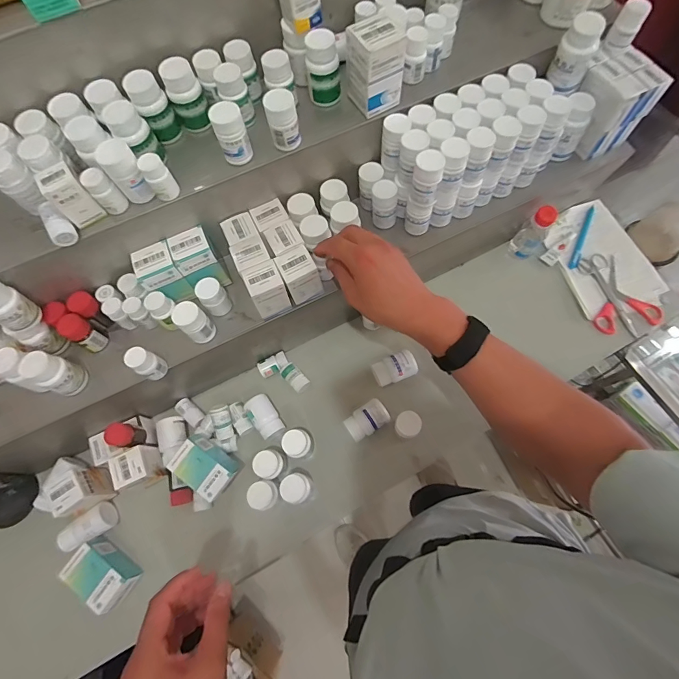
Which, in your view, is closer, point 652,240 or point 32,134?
point 32,134

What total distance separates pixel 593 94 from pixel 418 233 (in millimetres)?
290

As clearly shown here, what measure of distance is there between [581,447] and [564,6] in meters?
0.531

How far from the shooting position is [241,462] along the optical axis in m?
0.566

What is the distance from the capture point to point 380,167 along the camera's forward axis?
1.675 feet

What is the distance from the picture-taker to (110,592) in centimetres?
48.9

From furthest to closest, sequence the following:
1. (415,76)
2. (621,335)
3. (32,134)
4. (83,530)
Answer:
(621,335) > (83,530) > (415,76) > (32,134)

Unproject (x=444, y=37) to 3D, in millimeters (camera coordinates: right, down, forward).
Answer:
(126, -361, 451)

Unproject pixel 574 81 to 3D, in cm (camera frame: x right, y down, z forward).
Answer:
(30.6, -33.7, 49.1)

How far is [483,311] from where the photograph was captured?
2.331 ft

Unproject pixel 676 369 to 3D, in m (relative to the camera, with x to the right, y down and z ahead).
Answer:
(0.960, 0.083, 1.086)

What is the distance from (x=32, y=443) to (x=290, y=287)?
42.6cm

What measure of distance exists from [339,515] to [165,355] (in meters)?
0.327

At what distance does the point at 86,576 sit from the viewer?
0.496m

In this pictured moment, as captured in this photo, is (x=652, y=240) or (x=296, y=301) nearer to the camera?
(x=296, y=301)

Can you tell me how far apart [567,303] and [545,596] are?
0.479m

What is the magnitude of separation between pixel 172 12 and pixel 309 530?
25.47 inches

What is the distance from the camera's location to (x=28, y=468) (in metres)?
0.553

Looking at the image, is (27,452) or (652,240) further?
(652,240)

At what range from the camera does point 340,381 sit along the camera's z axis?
60.2 cm

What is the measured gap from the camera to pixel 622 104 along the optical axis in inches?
18.96

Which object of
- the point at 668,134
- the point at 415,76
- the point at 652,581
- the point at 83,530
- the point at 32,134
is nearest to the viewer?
the point at 652,581

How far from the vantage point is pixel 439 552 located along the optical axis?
1.330 ft
